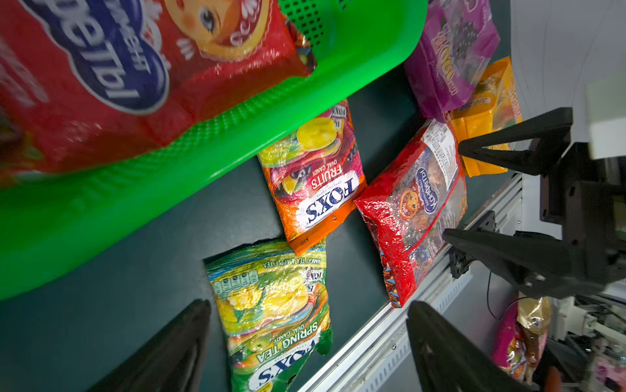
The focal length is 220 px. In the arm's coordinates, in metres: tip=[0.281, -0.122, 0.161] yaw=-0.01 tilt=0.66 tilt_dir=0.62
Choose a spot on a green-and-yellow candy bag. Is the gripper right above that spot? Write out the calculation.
Green-and-yellow candy bag: pixel (268, 285)
Going straight down, the gripper lands at: (231, 230)
Offset right in the picture ≈ 0.029 m
Offset up in the picture ≈ -0.051 m
Picture right, in the arm's axes = (cos(yaw), sin(yaw)) = (cos(-0.01), sin(-0.01)) = (1.000, -0.010)
Picture up, in the arm's axes = (-sin(yaw), cos(yaw)) = (0.010, 1.000)
Move = offset right * picture right + offset up * picture up = 0.029 * (1.000, -0.010) + (-0.051) * (0.010, 1.000) = (0.028, -0.051) m
New position = tip + move = (0.281, -0.122) + (0.028, -0.051) = (0.309, -0.173) m
Length of the move = sqrt(0.028^2 + (-0.051)^2) = 0.058 m
Lined up (within 0.02 m)? 0.058 >= 0.02, so no
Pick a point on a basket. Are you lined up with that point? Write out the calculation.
Basket: pixel (64, 218)
Going straight down, the gripper lands at: (231, 230)
Offset right in the picture ≈ -0.090 m
Offset up in the picture ≈ 0.039 m
Picture right, in the arm's axes = (cos(yaw), sin(yaw)) = (cos(-0.01), sin(-0.01)) = (1.000, -0.010)
Picture up, in the arm's axes = (-sin(yaw), cos(yaw)) = (0.010, 1.000)
Move = offset right * picture right + offset up * picture up = -0.090 * (1.000, -0.010) + 0.039 * (0.010, 1.000) = (-0.090, 0.040) m
New position = tip + move = (0.281, -0.122) + (-0.090, 0.040) = (0.191, -0.082) m
Length of the move = sqrt((-0.090)^2 + 0.040^2) = 0.098 m
Lined up (within 0.02 m)? 0.098 >= 0.02, so no
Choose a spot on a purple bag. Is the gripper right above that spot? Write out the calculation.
Purple bag: pixel (446, 63)
Going straight down, the gripper lands at: (231, 230)
Offset right in the picture ≈ 0.266 m
Offset up in the picture ≈ 0.187 m
Picture right, in the arm's axes = (cos(yaw), sin(yaw)) = (cos(-0.01), sin(-0.01)) = (1.000, -0.010)
Picture up, in the arm's axes = (-sin(yaw), cos(yaw)) = (0.010, 1.000)
Move = offset right * picture right + offset up * picture up = 0.266 * (1.000, -0.010) + 0.187 * (0.010, 1.000) = (0.268, 0.184) m
New position = tip + move = (0.281, -0.122) + (0.268, 0.184) = (0.549, 0.062) m
Length of the move = sqrt(0.268^2 + 0.184^2) = 0.325 m
Lined up (within 0.02 m)? 0.325 >= 0.02, so no
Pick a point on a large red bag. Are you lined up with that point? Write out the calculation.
Large red bag: pixel (116, 72)
Going straight down, the gripper lands at: (231, 230)
Offset right in the picture ≈ -0.072 m
Offset up in the picture ≈ 0.110 m
Picture right, in the arm's axes = (cos(yaw), sin(yaw)) = (cos(-0.01), sin(-0.01)) = (1.000, -0.010)
Picture up, in the arm's axes = (-sin(yaw), cos(yaw)) = (0.010, 1.000)
Move = offset right * picture right + offset up * picture up = -0.072 * (1.000, -0.010) + 0.110 * (0.010, 1.000) = (-0.071, 0.111) m
New position = tip + move = (0.281, -0.122) + (-0.071, 0.111) = (0.210, -0.011) m
Length of the move = sqrt((-0.071)^2 + 0.111^2) = 0.132 m
Lined up (within 0.02 m)? 0.132 >= 0.02, so no
